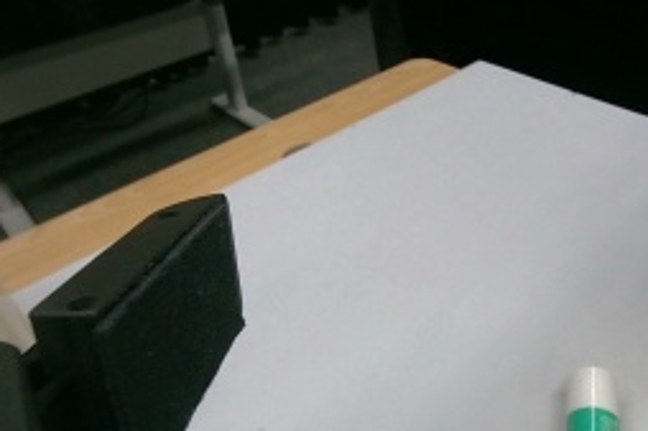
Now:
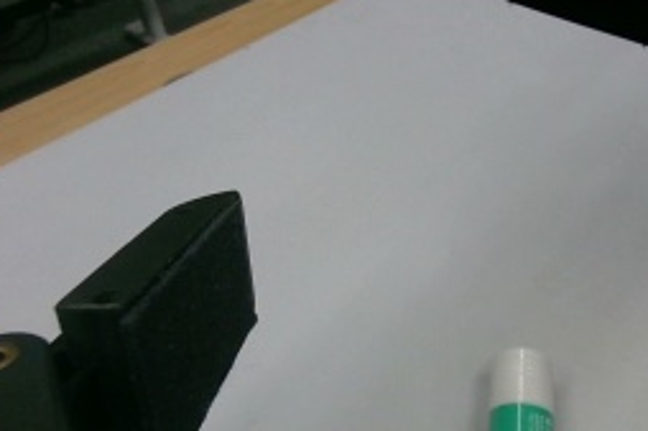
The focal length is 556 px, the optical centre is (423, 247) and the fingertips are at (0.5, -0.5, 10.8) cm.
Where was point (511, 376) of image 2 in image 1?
[585, 387]
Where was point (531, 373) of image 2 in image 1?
[602, 386]
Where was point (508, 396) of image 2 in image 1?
[583, 402]
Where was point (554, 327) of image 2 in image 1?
[618, 357]
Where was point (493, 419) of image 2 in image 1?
[570, 420]
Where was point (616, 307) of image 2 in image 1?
out of view
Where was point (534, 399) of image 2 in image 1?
[604, 405]
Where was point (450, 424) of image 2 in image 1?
[534, 426]
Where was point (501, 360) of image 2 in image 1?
[575, 377]
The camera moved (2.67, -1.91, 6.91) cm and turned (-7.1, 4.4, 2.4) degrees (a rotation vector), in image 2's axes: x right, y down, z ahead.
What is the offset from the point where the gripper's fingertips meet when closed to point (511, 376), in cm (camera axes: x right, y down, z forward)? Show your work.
Match in image 1: (585, 387)
Lens distortion: small
With the camera's turn undone = (585, 387) rotated by (7.1, -4.4, -2.4) degrees = (541, 308)
Disparity in y = 308 - 376 = -68 px
Pixels from centre = 308 - 247 = 61 px
Depth = (focal length * move down - pixels from centre * move ahead) / disparity = (556 * (-1.91) - 61 * 6.91) / (-68) = (-1061.96 - 421.51) / (-68) = -1483.47 / (-68) = 21.8 cm
Right of the camera = (x - centre x) * depth / focal length = (511 - 423) * 21.8 / 556 = 3.5 cm
Down from the camera = (y - centre y) * depth / focal length = (376 - 247) * 21.8 / 556 = 5.1 cm
Offset = (right, down, depth) - fingertips = (3.5, 5.1, 21.8) - (0.5, -0.5, 10.8) = (3.0, 5.6, 11.0) cm
Would the fingertips close on that exact spot? no
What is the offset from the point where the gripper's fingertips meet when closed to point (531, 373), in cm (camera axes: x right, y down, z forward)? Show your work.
Match in image 1: (602, 386)
Lens distortion: small
With the camera's turn undone = (602, 386) rotated by (7.1, -4.4, -2.4) degrees = (557, 306)
Disparity in y = 306 - 373 = -67 px
Pixels from centre = 306 - 247 = 59 px
Depth = (focal length * move down - pixels from centre * move ahead) / disparity = (556 * (-1.91) - 59 * 6.91) / (-67) = (-1061.96 - 407.69) / (-67) = -1469.65 / (-67) = 21.9 cm
Right of the camera = (x - centre x) * depth / focal length = (531 - 423) * 21.9 / 556 = 4.3 cm
Down from the camera = (y - centre y) * depth / focal length = (373 - 247) * 21.9 / 556 = 5.0 cm
Offset = (right, down, depth) - fingertips = (4.3, 5.0, 21.9) - (0.5, -0.5, 10.8) = (3.8, 5.5, 11.1) cm
Would the fingertips close on that exact spot? no
